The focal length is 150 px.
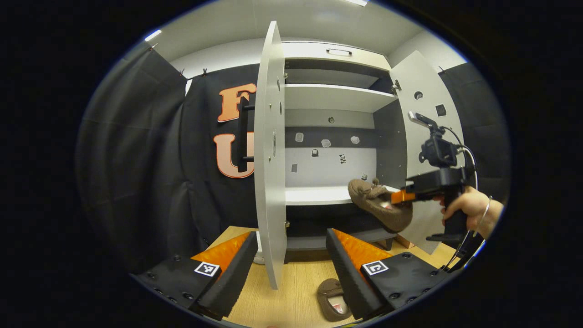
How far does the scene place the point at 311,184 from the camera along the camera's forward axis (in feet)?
2.421

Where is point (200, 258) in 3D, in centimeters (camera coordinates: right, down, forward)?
(-7.1, 8.3, 7.5)

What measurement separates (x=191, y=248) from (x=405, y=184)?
1343 millimetres

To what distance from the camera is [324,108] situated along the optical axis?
27.76 inches

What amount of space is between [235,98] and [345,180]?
3.187ft

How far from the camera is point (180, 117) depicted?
31.82 inches

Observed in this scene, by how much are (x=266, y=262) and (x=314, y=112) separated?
0.745 meters

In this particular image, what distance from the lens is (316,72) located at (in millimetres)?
572

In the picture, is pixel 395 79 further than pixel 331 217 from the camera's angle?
No

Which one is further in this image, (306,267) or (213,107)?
(213,107)

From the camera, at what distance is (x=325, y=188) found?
0.635 metres

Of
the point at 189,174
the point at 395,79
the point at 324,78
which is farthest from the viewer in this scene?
the point at 189,174

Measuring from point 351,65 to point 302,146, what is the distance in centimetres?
52.3

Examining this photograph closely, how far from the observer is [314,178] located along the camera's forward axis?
736mm

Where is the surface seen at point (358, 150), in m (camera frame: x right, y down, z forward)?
(0.363, -0.093, 0.725)

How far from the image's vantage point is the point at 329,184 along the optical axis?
737 millimetres

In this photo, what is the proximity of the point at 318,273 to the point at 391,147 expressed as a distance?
697 millimetres

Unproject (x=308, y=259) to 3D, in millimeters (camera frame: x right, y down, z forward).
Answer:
(75, 470, 513)

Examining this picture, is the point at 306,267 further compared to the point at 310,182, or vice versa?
the point at 310,182

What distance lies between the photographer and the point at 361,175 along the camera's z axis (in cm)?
73.3

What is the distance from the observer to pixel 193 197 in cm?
85.2

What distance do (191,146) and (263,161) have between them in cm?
96.6

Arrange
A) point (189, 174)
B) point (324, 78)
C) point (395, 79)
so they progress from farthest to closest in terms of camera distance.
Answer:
point (189, 174)
point (324, 78)
point (395, 79)
